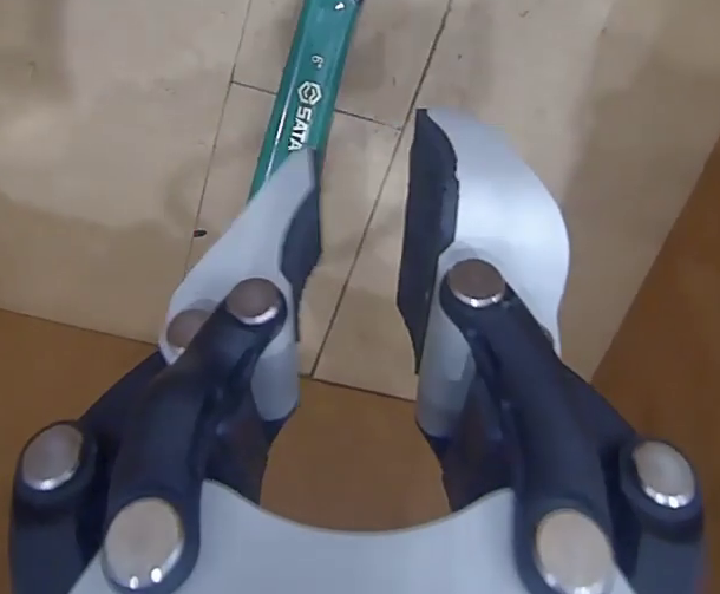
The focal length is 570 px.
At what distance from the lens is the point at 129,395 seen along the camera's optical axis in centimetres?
8.5

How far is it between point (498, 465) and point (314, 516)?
5.47 inches

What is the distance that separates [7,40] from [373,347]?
168mm

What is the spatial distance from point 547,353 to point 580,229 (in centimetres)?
14.6

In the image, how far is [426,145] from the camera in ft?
0.36

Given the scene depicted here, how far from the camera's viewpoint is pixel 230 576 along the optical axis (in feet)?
0.21

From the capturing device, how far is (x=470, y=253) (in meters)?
0.09

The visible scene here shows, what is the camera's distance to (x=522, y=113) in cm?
18.5

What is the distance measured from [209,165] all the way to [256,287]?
0.11m

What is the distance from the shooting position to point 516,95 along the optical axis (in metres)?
0.18

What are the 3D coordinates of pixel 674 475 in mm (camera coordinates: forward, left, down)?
(73, -38, 22)

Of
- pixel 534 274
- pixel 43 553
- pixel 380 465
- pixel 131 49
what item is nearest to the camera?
pixel 43 553

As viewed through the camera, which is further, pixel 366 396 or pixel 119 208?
pixel 366 396

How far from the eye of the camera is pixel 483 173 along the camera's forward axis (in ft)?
0.33

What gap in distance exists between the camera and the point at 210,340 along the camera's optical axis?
84 mm

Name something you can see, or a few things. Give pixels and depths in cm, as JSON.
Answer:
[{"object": "adjustable wrench", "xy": [332, 27], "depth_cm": 16.1}]

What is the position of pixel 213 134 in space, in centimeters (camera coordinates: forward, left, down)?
(18.4, 5.1, -5.3)

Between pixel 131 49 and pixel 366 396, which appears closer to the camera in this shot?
pixel 131 49
